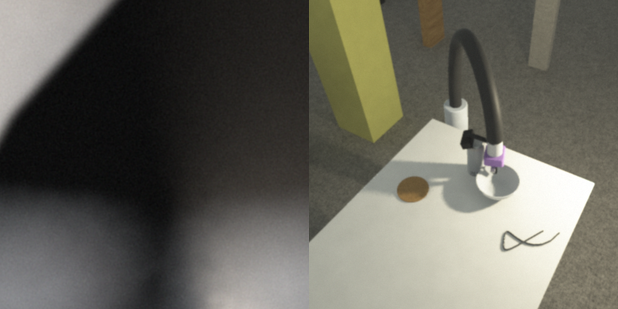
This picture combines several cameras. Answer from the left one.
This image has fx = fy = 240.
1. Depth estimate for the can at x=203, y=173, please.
approx. 0.5cm
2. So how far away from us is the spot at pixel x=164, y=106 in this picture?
approx. 0.5cm
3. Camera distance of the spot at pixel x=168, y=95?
approx. 0.5cm
